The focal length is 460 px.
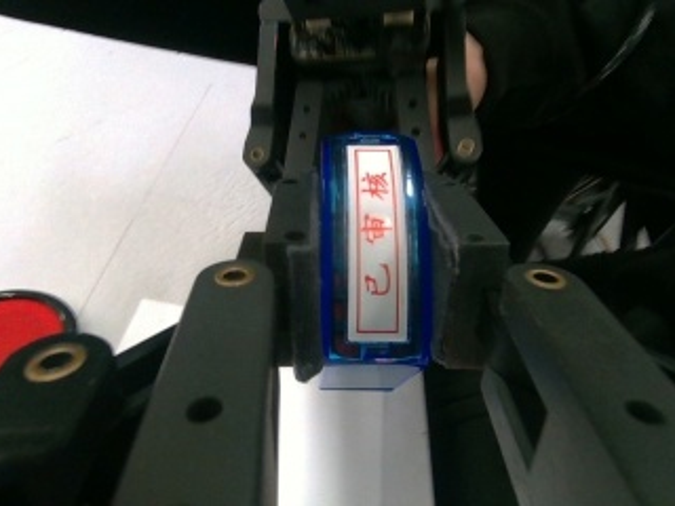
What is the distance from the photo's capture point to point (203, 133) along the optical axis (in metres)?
0.41

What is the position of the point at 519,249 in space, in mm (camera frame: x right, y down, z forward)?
(187, -3, 469)

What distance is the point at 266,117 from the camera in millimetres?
171

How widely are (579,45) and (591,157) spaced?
10.1cm

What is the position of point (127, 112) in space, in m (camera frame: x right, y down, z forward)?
(-0.188, -0.126, 0.407)

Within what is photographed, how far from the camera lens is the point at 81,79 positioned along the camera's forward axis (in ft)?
1.41

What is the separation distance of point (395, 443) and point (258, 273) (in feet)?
0.62

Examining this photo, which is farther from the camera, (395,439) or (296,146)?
(395,439)

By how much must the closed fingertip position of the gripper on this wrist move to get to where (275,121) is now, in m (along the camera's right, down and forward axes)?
(-0.027, -0.045, 0.064)

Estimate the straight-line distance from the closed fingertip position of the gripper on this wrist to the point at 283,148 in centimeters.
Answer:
8.2

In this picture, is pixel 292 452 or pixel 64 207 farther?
pixel 64 207

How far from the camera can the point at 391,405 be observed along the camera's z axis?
10.00 inches

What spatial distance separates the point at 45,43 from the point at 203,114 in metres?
0.20

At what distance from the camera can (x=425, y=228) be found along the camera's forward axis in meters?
0.10

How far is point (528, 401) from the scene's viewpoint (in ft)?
0.25

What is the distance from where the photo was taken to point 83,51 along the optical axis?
0.47 meters

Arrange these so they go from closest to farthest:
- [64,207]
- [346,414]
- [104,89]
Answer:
[346,414]
[64,207]
[104,89]

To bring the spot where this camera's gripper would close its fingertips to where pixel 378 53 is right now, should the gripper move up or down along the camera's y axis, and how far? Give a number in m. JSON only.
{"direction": "up", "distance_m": 0.071}

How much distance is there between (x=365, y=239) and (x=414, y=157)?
25 mm

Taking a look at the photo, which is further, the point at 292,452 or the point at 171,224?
the point at 171,224

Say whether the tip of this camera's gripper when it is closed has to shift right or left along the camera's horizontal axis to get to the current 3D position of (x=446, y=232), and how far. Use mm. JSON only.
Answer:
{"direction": "right", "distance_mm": 18}

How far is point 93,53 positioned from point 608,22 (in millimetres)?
465

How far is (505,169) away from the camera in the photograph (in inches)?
15.94

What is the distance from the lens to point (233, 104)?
451mm

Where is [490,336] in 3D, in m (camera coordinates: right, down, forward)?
(0.029, 0.016, 0.087)

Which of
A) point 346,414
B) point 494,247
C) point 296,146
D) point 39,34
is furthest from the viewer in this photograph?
point 39,34
